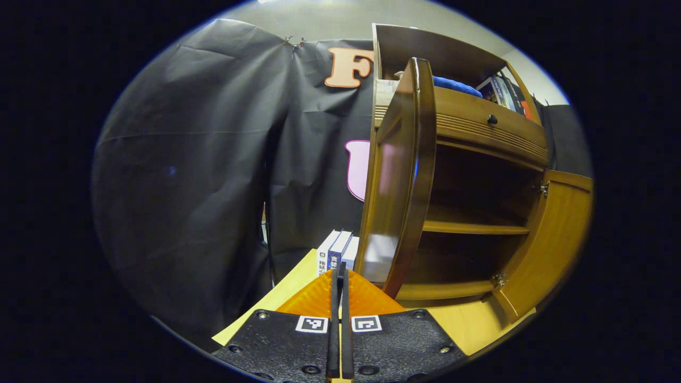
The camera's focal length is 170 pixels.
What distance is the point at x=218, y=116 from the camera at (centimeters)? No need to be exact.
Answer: 38 centimeters
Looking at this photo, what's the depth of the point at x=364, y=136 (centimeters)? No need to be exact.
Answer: 67 centimeters
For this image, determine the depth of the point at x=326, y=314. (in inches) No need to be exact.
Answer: 3 inches
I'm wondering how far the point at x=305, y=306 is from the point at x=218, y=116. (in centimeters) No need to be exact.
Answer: 60 centimeters
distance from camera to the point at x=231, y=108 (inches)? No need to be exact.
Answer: 16 inches
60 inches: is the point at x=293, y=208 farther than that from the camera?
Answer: nope
